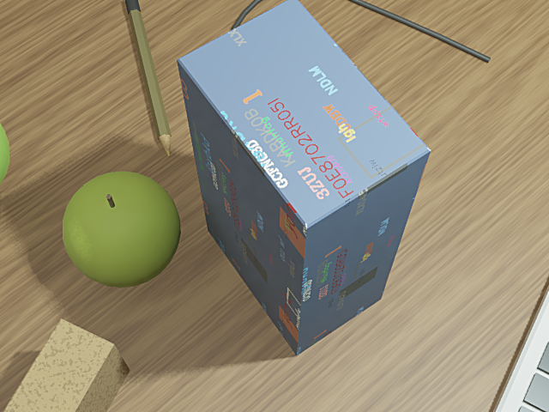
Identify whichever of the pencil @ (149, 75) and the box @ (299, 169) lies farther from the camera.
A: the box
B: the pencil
B
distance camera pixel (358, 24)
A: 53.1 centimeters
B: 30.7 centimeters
A
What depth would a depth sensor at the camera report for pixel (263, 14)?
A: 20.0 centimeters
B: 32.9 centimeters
B
